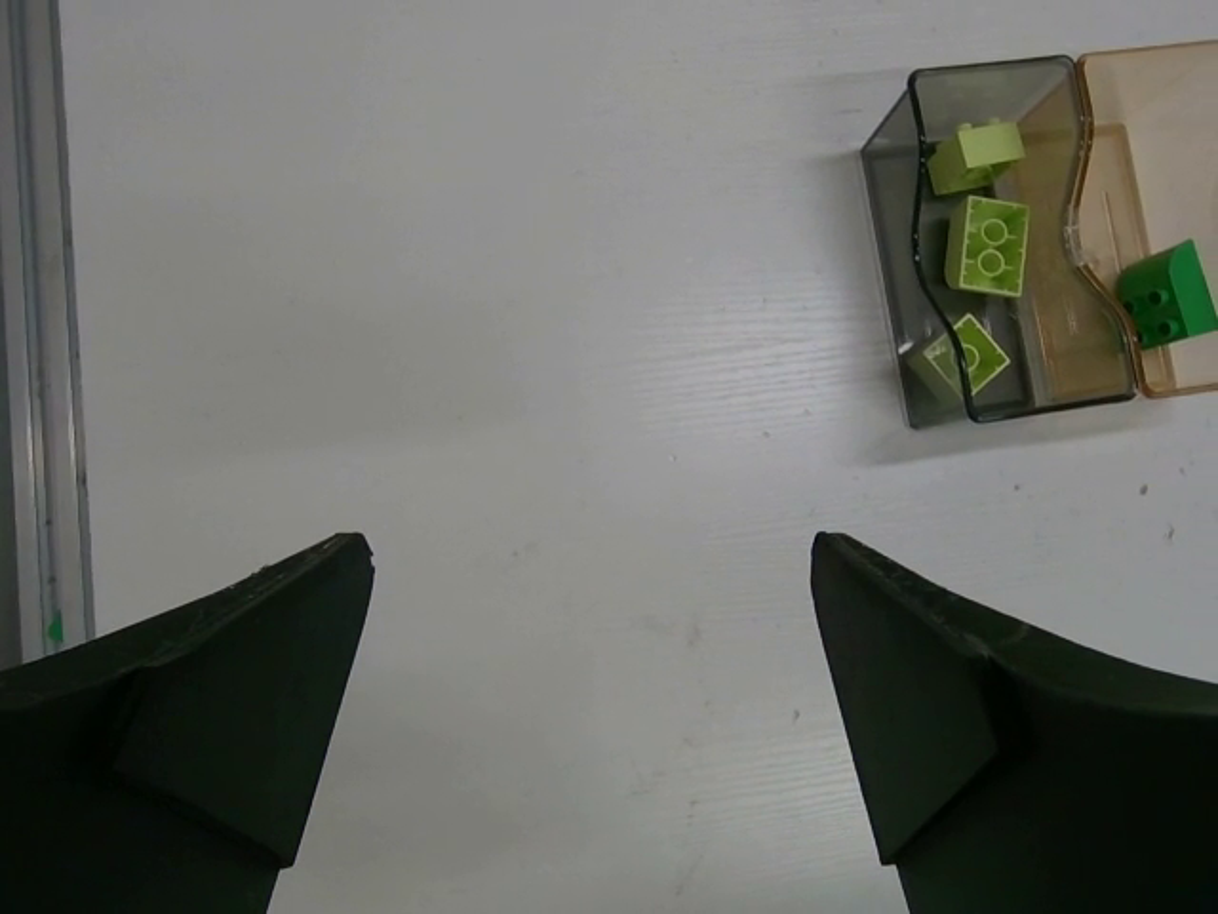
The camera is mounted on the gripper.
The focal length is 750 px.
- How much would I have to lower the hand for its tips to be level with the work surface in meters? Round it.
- 0.22 metres
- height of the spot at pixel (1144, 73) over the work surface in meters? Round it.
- 0.05 metres
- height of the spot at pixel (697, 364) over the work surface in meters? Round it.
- 0.00 metres
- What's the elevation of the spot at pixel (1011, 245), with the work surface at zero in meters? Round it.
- 0.02 metres
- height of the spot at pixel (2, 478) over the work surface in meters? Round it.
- 0.00 metres
